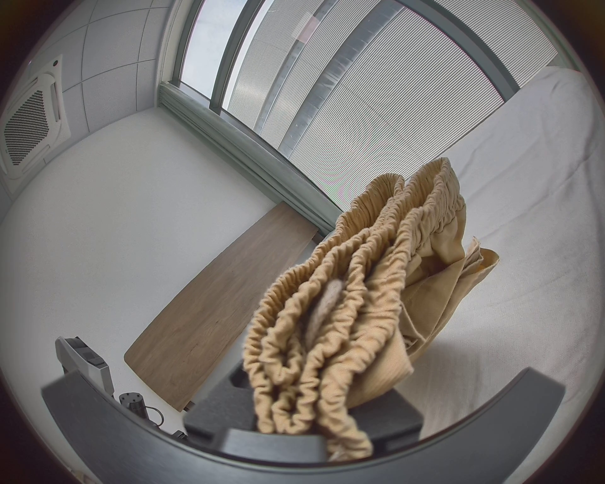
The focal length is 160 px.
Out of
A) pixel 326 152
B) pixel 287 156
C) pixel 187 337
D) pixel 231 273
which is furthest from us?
pixel 287 156

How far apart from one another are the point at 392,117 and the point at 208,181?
4.502 feet

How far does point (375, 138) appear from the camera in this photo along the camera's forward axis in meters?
0.837

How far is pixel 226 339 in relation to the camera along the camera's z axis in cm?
71.9

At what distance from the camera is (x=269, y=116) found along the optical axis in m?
1.061

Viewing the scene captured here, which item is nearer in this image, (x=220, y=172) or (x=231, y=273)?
(x=231, y=273)

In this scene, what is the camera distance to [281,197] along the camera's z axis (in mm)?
1302

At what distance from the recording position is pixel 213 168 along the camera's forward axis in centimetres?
124.7

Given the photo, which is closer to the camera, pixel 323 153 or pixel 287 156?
pixel 323 153

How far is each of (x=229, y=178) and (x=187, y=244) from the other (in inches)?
26.87

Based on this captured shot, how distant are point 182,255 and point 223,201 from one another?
0.511m

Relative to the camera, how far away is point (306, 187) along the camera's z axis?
1167mm

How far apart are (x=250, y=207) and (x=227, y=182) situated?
31.6cm

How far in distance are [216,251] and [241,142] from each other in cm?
84.9

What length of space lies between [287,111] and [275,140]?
10.03 inches

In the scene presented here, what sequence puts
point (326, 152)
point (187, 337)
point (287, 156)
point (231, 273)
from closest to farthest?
point (187, 337) < point (231, 273) < point (326, 152) < point (287, 156)

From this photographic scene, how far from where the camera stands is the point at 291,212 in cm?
132.8

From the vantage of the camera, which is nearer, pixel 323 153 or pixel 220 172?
pixel 323 153

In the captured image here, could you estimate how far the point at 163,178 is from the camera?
972mm

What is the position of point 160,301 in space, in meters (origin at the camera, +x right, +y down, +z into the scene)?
(-0.779, 0.325, 0.690)

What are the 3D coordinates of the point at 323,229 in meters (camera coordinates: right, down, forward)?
(0.175, -0.104, 1.322)

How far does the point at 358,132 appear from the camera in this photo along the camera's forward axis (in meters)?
0.865

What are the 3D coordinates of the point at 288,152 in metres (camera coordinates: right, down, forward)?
(-0.107, -0.708, 1.186)
